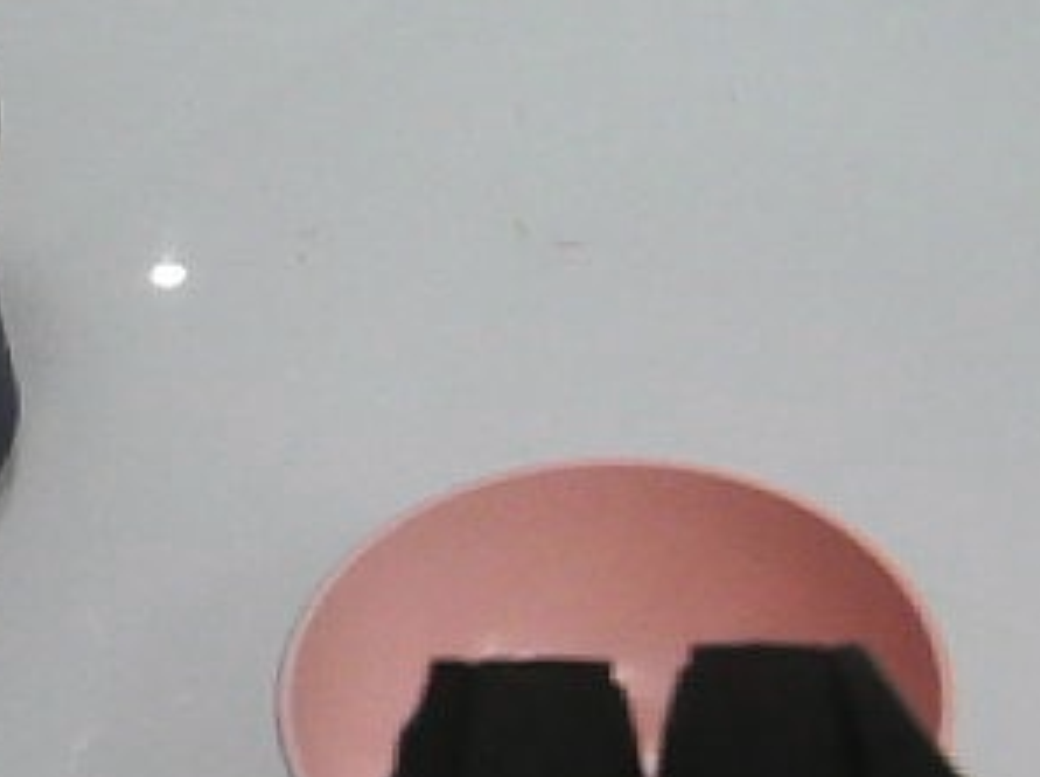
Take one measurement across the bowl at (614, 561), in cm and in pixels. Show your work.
True span ≈ 13.3 cm
Edges: (279, 689), (899, 574)
Span in the image = √((899 - 279)² + (689 - 574)²) = 631 px
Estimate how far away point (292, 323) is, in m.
0.56
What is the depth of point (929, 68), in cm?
72.6
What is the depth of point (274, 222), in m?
0.61
